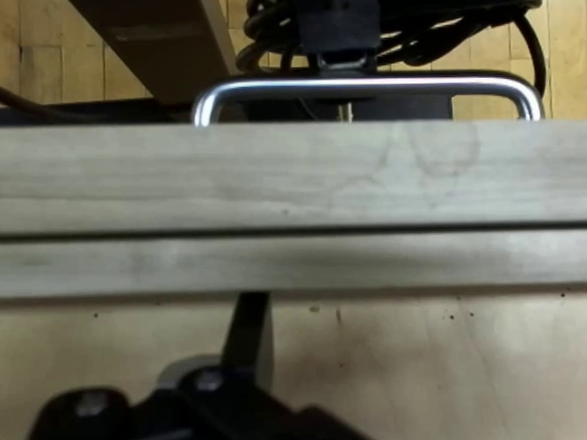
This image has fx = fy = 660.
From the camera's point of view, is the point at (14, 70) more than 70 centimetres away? yes
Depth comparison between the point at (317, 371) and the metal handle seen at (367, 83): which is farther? the point at (317, 371)
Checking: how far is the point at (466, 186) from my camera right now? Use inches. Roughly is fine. approx. 5 inches
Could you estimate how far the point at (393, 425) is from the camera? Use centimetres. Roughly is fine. approx. 23 centimetres
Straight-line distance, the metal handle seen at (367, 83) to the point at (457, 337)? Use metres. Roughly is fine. approx. 0.10 metres
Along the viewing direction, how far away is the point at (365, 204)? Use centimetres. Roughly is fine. approx. 13 centimetres
